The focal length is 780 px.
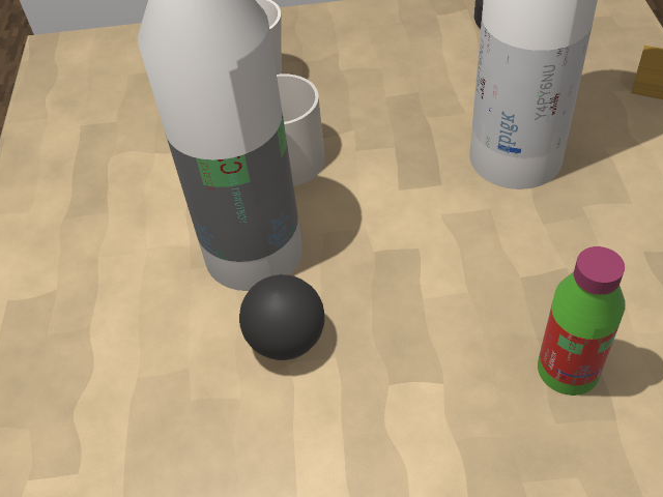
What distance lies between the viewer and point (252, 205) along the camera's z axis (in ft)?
1.958

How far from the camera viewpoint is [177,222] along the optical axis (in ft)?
2.402

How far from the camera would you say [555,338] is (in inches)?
21.72

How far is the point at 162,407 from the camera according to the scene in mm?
607

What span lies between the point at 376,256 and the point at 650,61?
0.350 meters

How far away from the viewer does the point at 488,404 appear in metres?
0.590

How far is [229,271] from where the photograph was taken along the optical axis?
0.658m

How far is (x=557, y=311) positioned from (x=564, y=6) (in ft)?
0.747

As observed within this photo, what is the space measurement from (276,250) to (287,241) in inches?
0.51

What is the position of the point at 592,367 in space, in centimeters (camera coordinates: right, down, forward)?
(18.6, 8.5, 56.0)

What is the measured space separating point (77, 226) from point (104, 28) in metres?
0.322

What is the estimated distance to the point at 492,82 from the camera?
65.6 centimetres

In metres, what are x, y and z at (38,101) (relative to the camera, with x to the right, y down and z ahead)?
(-0.321, -0.161, 0.862)

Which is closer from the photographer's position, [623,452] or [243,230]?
[623,452]

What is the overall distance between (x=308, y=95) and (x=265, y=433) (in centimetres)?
32.2

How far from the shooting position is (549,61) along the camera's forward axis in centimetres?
61.8

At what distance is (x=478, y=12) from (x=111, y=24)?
1.514 ft

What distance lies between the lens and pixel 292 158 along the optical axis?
0.725 m

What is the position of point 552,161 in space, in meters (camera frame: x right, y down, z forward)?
(0.201, -0.079, 0.711)
